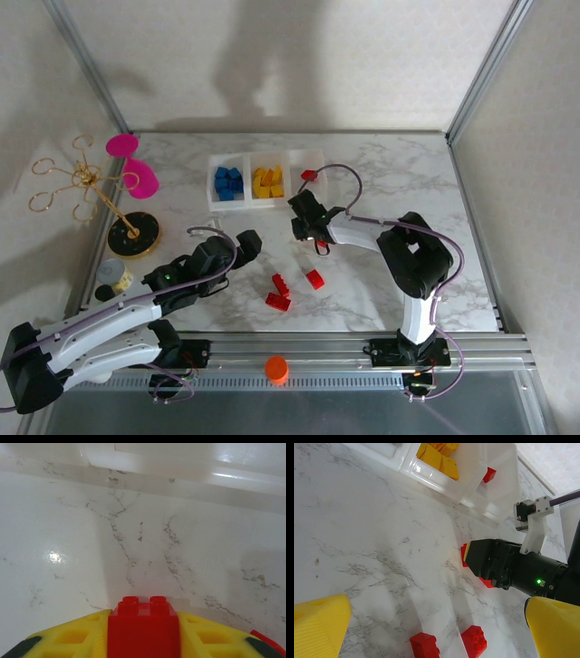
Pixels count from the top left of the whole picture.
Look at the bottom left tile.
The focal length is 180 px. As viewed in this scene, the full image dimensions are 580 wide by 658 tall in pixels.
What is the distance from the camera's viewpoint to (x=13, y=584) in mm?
115

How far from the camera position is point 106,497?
0.12m

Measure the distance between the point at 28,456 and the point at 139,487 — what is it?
3.24 inches

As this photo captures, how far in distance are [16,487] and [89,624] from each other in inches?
4.38

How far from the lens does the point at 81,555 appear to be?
11.5 centimetres

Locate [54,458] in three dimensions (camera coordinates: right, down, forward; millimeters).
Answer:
(-62, -65, 123)

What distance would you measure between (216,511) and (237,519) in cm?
1.5

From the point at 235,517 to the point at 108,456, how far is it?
0.08 metres

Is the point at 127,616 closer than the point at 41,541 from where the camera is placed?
Yes

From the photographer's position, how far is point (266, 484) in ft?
0.28

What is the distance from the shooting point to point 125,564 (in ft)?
0.37

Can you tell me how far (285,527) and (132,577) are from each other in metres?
0.10

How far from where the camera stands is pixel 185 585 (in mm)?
110

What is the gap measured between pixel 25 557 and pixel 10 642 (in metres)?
0.05

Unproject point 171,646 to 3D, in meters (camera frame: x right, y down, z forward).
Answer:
(0.013, 0.043, 0.078)

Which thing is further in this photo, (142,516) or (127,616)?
(142,516)

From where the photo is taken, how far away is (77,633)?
0.07 metres

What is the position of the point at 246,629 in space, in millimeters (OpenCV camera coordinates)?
(63, 48, 105)

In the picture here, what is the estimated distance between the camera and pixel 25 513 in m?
0.12

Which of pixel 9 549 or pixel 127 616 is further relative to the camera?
pixel 9 549

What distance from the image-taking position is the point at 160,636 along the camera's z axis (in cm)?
7.9
